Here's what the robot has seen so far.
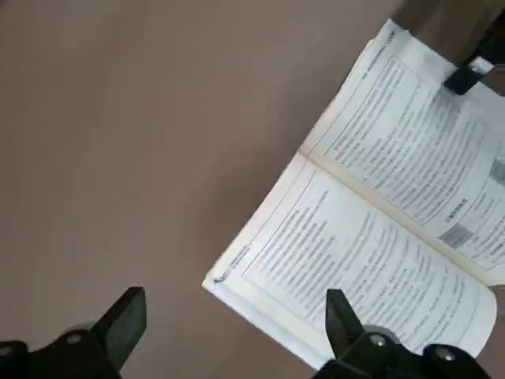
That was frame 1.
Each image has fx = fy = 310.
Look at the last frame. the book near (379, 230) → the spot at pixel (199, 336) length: 20.3 cm
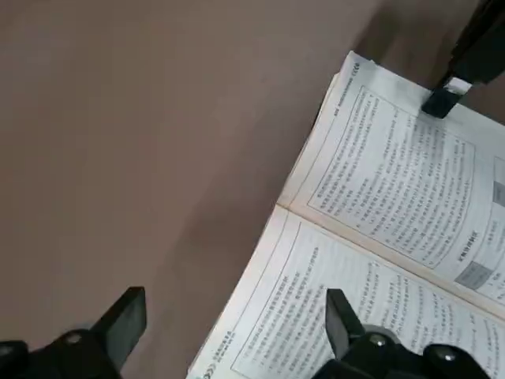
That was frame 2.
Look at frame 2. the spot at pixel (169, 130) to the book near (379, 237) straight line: 20.3 cm
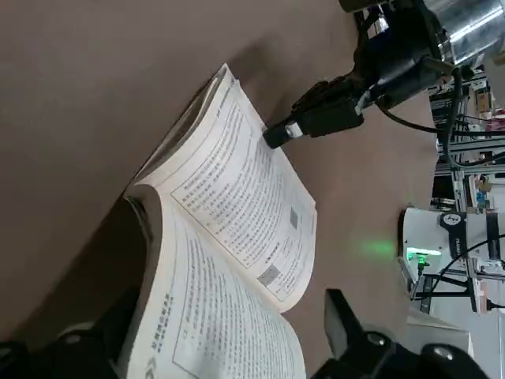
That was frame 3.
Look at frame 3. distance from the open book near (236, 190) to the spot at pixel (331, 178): 27.0 cm
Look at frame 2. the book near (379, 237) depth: 25.2 cm
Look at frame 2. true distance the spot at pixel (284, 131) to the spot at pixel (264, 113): 2.4 cm
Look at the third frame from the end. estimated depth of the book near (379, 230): 28.2 cm
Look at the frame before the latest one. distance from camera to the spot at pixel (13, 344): 9.4 cm
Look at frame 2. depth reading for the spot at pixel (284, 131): 28.2 cm
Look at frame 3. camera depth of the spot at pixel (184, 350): 13.2 cm
